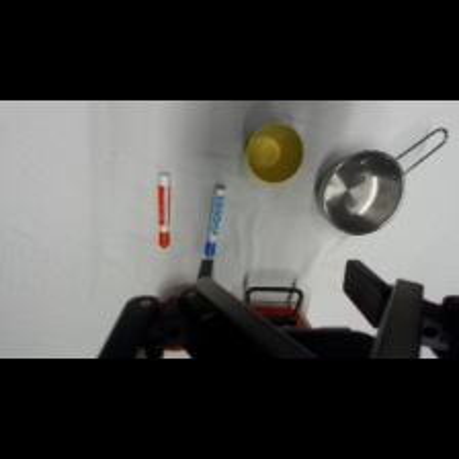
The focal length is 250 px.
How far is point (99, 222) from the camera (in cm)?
42.9
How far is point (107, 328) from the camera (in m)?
0.494
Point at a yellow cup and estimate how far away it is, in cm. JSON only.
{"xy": [275, 152], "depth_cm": 41.4}
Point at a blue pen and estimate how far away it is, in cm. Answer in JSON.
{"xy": [218, 197], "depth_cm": 42.2}
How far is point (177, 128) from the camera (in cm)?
39.4
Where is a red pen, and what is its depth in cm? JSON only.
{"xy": [164, 181], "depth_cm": 40.9}
